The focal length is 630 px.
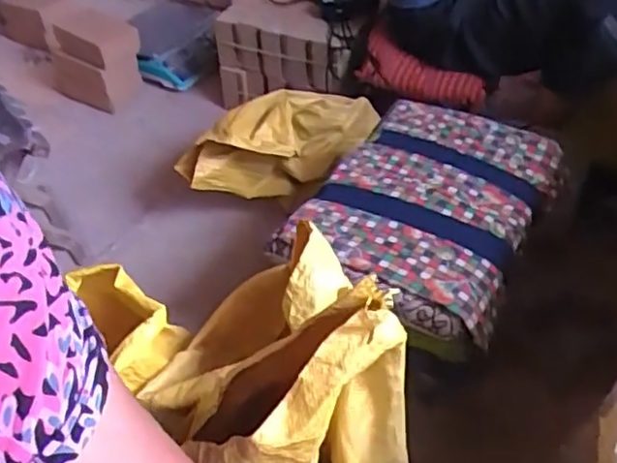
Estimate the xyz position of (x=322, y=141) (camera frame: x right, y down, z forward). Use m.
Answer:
(0.030, -0.200, 1.411)

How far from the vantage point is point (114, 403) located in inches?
10.91

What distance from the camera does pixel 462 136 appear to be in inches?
42.05

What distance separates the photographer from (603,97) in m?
1.265

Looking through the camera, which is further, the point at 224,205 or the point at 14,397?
the point at 224,205

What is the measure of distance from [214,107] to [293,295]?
4.122 feet

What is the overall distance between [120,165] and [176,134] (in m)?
0.200

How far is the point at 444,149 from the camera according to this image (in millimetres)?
1048

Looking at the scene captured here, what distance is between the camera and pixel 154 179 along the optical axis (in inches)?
63.76

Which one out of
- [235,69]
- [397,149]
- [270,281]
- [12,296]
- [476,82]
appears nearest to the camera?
[12,296]

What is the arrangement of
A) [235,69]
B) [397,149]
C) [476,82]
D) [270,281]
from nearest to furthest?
[270,281]
[397,149]
[476,82]
[235,69]

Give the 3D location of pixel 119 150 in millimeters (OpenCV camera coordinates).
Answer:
(-521, -223, 1742)

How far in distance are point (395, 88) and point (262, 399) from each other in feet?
3.364

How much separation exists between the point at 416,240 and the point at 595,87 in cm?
62.5

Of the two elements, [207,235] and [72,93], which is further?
[72,93]

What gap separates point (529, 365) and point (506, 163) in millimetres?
322

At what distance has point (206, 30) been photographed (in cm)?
186.4

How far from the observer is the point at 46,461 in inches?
9.89

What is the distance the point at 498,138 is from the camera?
104.7 cm

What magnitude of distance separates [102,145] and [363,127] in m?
0.788

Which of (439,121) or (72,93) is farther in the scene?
(72,93)

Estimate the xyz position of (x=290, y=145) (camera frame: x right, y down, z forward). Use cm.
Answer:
(-3.7, -17.2, 126.5)

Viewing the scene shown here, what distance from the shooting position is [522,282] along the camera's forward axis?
121.8 centimetres
